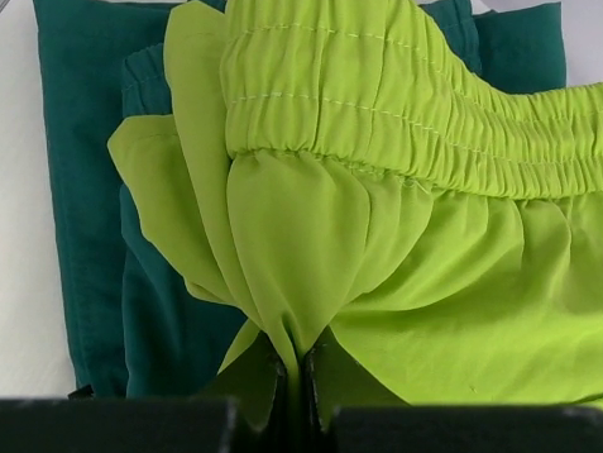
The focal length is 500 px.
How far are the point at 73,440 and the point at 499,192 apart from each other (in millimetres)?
200

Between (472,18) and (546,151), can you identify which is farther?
(472,18)

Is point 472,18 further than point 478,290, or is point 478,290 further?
point 472,18

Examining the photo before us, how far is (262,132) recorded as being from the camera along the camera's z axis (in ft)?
0.481

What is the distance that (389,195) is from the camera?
168 millimetres

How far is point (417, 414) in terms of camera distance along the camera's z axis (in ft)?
0.109

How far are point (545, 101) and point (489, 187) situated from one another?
60mm

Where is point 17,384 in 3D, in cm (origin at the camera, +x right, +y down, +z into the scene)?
(-13.5, 7.4, 22.6)

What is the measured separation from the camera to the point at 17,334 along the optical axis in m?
0.227

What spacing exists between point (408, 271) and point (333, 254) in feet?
0.171

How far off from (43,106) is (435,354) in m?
0.211

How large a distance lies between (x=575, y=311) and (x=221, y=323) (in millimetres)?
162

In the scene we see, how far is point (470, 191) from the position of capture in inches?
7.75

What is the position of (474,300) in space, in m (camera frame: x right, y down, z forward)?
(0.066, 0.028, 0.190)

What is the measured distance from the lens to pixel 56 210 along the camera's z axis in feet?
0.776

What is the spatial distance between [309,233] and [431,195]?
73 mm

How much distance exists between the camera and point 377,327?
17.0 cm

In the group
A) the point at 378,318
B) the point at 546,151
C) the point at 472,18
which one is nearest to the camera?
the point at 378,318

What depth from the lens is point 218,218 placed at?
13.6 centimetres

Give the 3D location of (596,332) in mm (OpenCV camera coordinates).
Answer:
(124, 44, 204)

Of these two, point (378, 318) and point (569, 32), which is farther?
point (569, 32)

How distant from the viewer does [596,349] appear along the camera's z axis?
20.6 cm

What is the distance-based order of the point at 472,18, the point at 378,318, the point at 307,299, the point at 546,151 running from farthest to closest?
1. the point at 472,18
2. the point at 546,151
3. the point at 378,318
4. the point at 307,299
